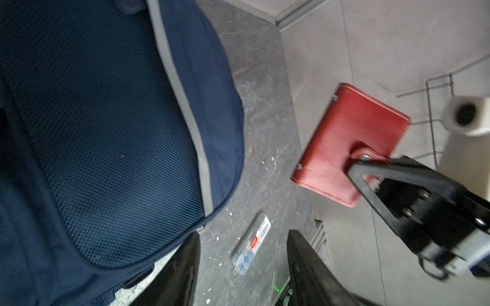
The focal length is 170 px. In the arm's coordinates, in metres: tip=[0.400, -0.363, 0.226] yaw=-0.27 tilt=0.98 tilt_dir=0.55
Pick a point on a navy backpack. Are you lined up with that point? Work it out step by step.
Navy backpack: pixel (121, 111)
Going straight down, the gripper lands at: (244, 245)
Error right in the picture ~ -0.050 m
Error up in the picture ~ 0.087 m
Picture right, in the arm's axes = (cos(yaw), sin(yaw)) = (cos(-0.27), sin(-0.27)) = (0.964, -0.267)
Picture up, in the arm's axes = (-sin(yaw), cos(yaw)) = (0.267, 0.964)
Move = error right * picture right + error up * picture up = -0.050 * (0.964, -0.267) + 0.087 * (0.267, 0.964) = (-0.025, 0.097) m
Goal = tip + move = (0.400, -0.363) + (-0.025, 0.097) = (0.375, -0.266) m
Length of the move = sqrt((-0.025)**2 + 0.097**2) = 0.100 m
Lined up (within 0.02 m)? 0.100 >= 0.02, so no
